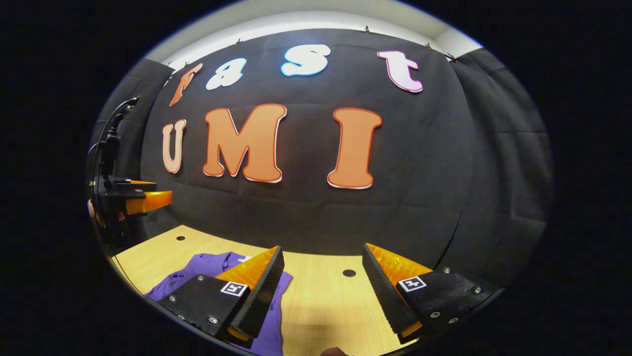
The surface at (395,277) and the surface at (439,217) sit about 0.638 meters from each other.
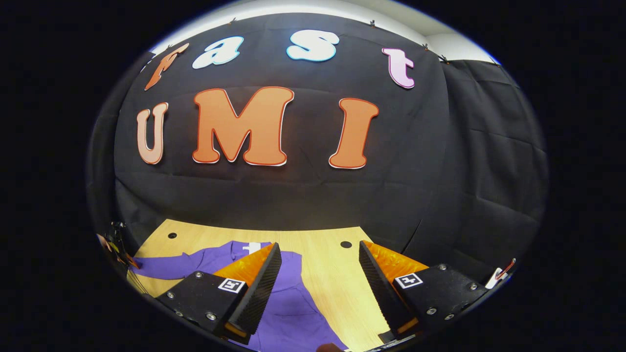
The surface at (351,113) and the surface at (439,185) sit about 0.642 meters from each other.
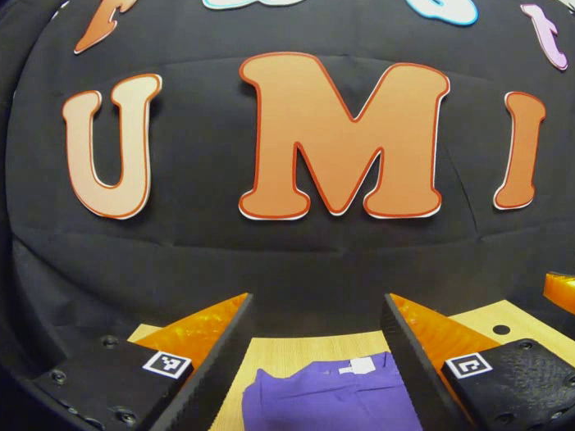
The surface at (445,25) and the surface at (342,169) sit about 0.425 meters from each other.
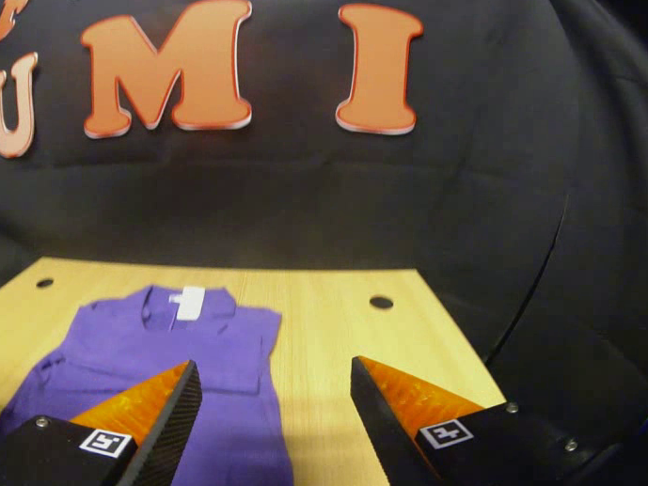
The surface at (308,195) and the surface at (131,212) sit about 0.390 meters from each other.
